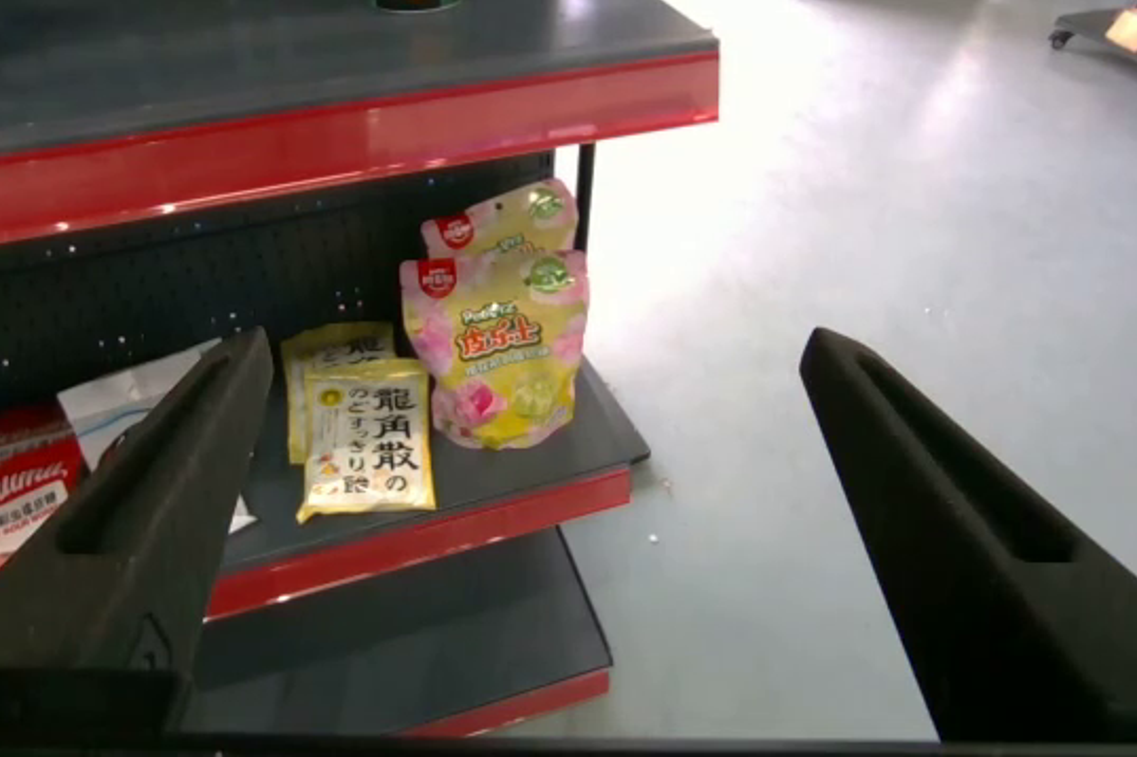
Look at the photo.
- What's the yellow packet located at [366, 470]'s width?
- 12.1 cm
- camera to the yellow packet located at [366, 470] distance pls
- 69.3 cm
